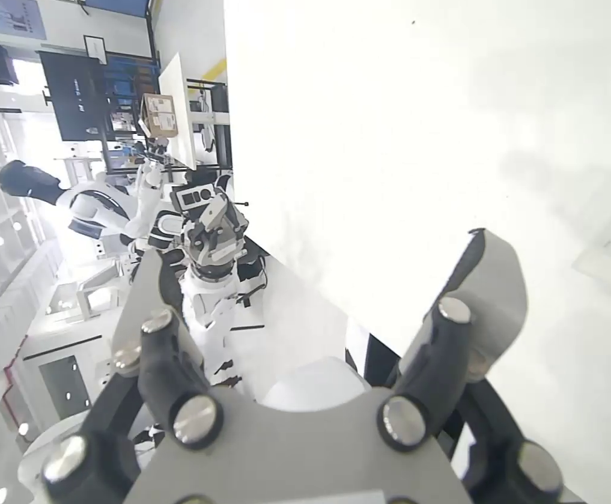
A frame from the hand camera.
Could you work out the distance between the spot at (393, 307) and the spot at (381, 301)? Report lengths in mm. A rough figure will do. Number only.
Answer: 19
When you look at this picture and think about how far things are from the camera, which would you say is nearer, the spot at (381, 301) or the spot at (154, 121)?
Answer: spot at (381, 301)
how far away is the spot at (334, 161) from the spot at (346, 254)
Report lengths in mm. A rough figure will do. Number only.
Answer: 135
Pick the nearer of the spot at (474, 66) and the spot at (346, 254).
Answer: spot at (474, 66)
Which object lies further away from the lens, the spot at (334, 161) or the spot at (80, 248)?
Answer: spot at (80, 248)
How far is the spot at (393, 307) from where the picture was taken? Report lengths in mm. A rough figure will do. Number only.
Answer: 342
